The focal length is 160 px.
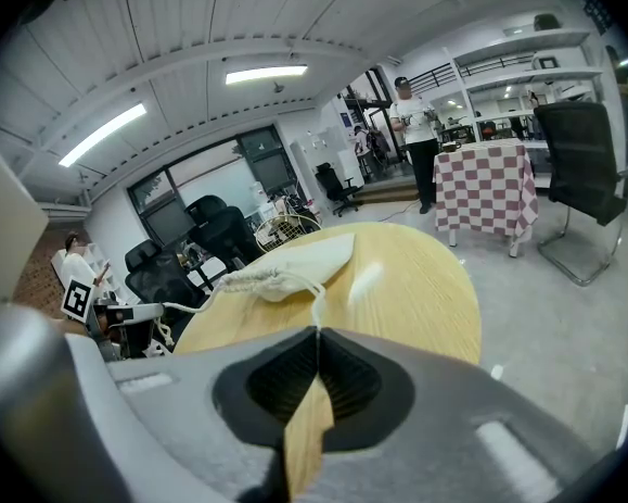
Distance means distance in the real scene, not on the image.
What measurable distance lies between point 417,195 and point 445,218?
1.805 metres

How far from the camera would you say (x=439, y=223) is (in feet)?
3.891

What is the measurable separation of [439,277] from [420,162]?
235.3 centimetres

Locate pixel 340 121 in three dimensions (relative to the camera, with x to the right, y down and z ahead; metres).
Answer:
(0.844, -4.231, 4.452)

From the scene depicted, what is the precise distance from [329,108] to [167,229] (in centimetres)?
565.9

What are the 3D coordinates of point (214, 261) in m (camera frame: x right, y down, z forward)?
(-2.397, 0.246, 3.606)

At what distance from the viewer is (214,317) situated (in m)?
0.351

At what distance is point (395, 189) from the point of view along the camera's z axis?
126.13 inches

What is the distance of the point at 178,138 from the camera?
2.370 m

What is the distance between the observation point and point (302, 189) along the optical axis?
4.342 m

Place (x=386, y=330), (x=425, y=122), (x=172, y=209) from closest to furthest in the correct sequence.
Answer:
(x=386, y=330)
(x=425, y=122)
(x=172, y=209)

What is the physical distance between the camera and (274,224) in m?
1.579

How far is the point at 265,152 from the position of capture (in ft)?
12.453

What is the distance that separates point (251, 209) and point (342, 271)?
13.307ft

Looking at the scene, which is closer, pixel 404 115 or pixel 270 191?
pixel 404 115

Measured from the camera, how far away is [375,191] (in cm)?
373.4

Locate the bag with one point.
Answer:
(291, 265)

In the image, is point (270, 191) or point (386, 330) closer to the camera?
point (386, 330)
